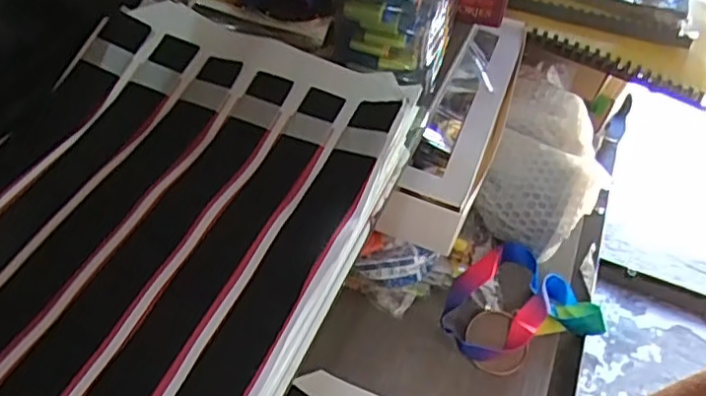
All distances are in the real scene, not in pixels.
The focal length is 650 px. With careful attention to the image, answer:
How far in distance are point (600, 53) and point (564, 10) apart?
0.07 metres

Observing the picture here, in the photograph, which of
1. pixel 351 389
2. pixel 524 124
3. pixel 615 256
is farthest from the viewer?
pixel 615 256

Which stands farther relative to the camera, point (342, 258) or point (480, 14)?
point (480, 14)

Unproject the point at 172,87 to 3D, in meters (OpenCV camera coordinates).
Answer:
(-0.113, -0.069, 0.404)

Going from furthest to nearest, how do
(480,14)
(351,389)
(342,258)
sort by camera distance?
(351,389), (480,14), (342,258)

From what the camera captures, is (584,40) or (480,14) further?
(584,40)

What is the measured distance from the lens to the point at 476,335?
650mm

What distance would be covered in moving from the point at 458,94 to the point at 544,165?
0.13 meters

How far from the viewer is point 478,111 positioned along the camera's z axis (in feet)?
2.06

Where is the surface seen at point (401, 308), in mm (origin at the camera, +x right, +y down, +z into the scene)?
(48, 110, 638)

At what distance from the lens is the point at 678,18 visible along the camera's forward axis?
0.76m

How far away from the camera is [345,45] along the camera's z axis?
0.46 metres

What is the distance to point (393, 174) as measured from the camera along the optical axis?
386mm

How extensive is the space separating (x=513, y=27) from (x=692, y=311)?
4.186 ft

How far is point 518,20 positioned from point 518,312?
1.076 ft

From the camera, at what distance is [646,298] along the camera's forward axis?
5.514 feet

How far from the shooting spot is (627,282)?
1.70 m

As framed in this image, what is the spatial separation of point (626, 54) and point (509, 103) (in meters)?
0.15

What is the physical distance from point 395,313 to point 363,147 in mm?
305

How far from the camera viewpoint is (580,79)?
0.74 meters

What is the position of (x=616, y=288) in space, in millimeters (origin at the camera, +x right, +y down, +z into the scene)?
(688, 235, 1686)

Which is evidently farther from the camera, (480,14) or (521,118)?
(521,118)

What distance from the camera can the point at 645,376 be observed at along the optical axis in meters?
1.53
